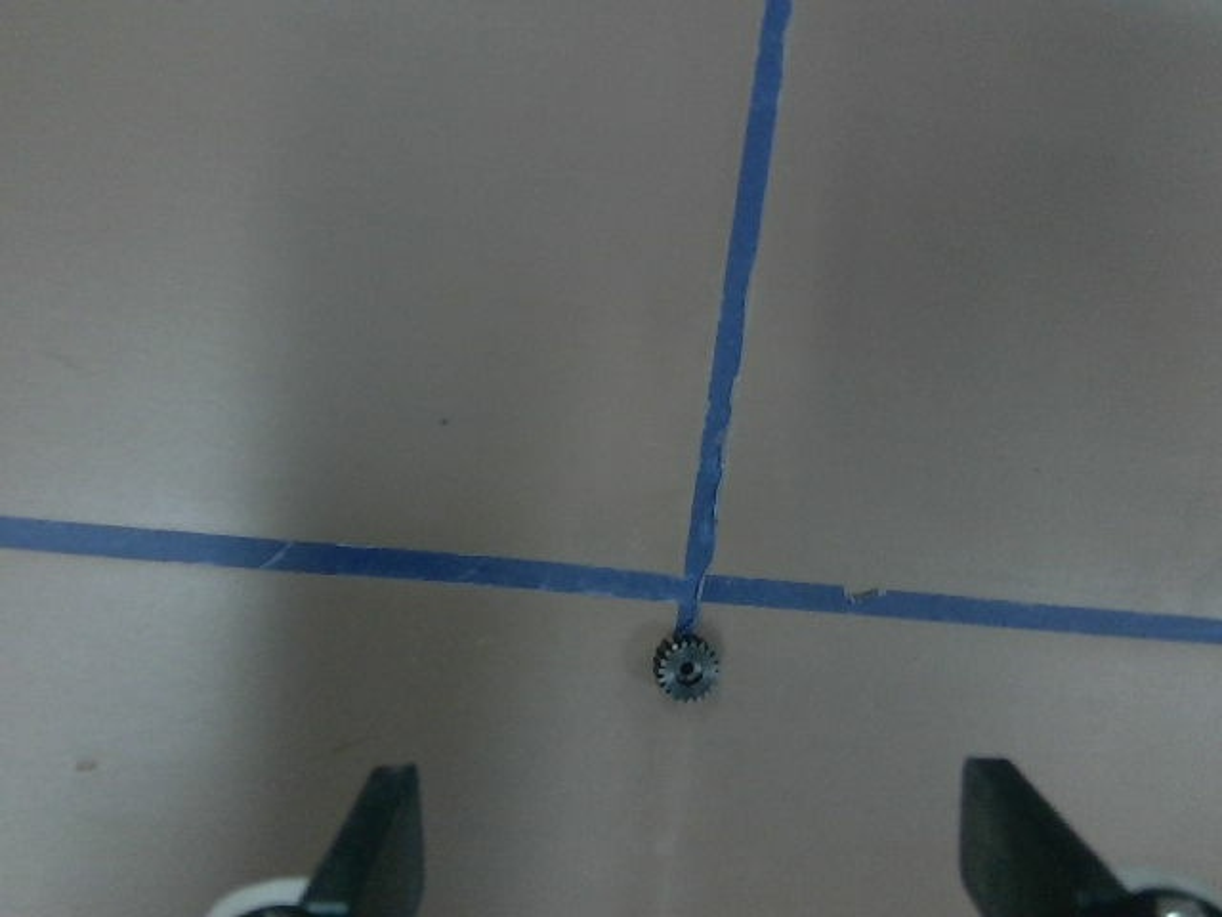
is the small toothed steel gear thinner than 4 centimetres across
yep

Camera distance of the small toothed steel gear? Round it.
around 31 centimetres

